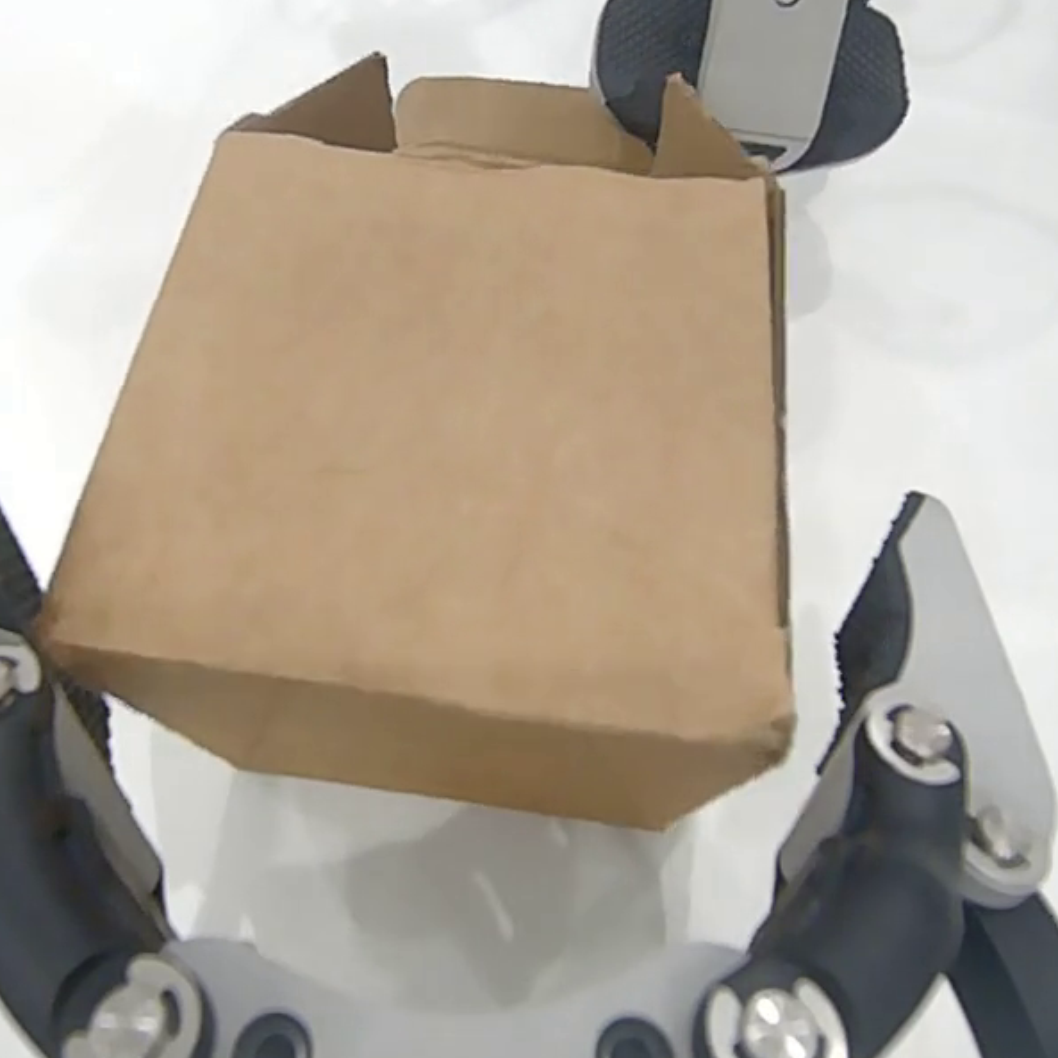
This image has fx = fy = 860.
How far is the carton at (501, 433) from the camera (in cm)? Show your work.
Actual size ≈ 8.3 cm
Endpoints: (126, 379), (781, 474)
Size in pixels = √((781 - 126)² + (474 - 379)²) = 662 px
Distance = focal length · actual size / size in pixels = 860 · 8.3 / 662 = 10.8 cm
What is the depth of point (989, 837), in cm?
7.7
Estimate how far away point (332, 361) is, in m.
0.111
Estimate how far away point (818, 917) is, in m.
0.069
